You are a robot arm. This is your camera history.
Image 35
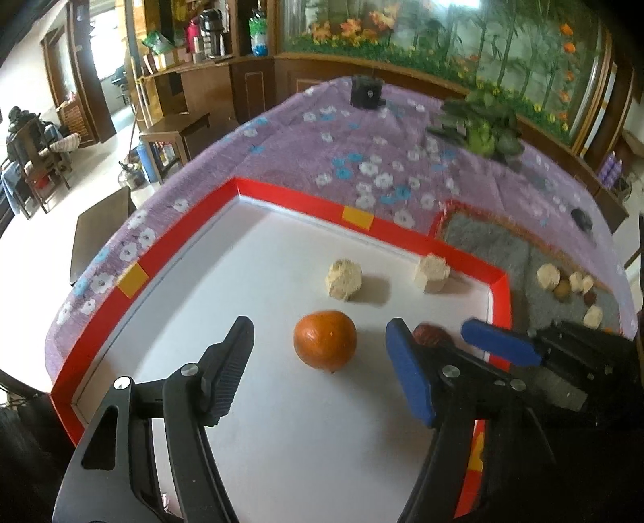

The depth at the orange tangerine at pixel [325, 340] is 11.8 centimeters.
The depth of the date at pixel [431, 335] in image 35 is 14.0 centimeters.
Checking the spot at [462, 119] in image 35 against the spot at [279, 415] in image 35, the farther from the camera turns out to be the spot at [462, 119] in image 35.
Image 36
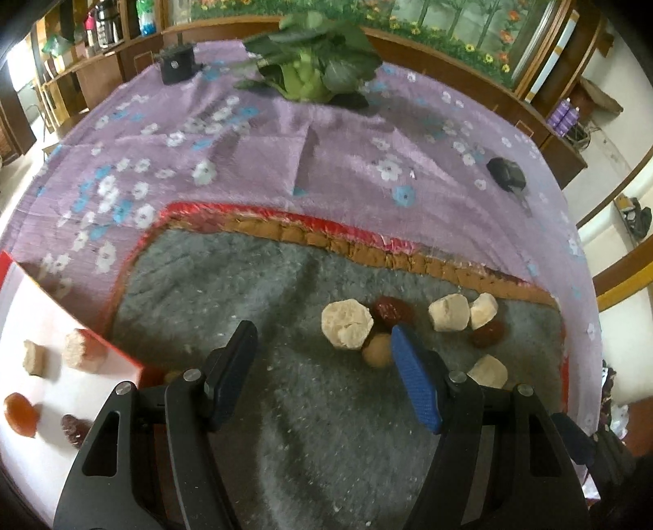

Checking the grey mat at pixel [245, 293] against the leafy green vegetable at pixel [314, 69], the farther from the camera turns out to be the leafy green vegetable.
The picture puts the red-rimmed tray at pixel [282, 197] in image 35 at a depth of 21.4 centimeters.
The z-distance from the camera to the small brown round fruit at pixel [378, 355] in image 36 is 12.2 centimeters.
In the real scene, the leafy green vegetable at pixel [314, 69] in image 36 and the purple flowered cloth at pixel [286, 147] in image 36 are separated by 10.2 centimeters, point to point.
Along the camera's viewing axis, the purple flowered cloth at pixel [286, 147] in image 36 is 20.8 centimeters out.
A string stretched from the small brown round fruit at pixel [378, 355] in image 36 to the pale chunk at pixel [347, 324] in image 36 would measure 2.3 centimeters.
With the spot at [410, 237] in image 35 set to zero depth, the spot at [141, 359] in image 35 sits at -5.3 centimeters.
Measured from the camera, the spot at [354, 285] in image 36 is 15.5 centimeters away.
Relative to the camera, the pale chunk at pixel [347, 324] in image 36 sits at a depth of 12.9 centimeters.
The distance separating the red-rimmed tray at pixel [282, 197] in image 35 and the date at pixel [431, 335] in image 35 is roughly 16.3 centimeters.
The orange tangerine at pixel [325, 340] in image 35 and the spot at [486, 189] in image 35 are 31.8 centimeters apart.
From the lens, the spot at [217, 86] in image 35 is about 106.7 centimeters away.
